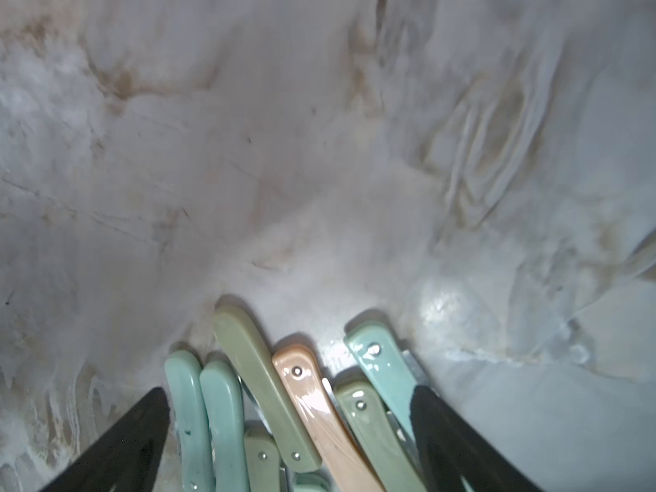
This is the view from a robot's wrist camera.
Question: Measured from the gripper's fingertips, which is farther: the mint knives or the sage knife at (265, 391)?
Answer: the mint knives

Question: Which sideways direction, as seen in the image, moves the gripper toward the peach knife at (315, 412)?
Answer: right

Question: In the camera frame, which vertical direction should the end effector take to move away from the peach knife at (315, 412): up or down?
Answer: up

